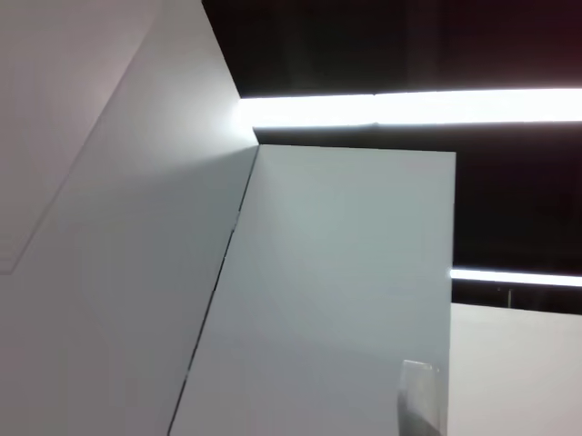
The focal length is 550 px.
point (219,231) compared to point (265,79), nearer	point (219,231)
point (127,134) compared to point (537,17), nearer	point (127,134)
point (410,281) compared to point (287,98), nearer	point (410,281)
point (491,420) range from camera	3.45 m
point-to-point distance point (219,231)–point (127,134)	0.33 m
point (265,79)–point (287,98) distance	0.26 m
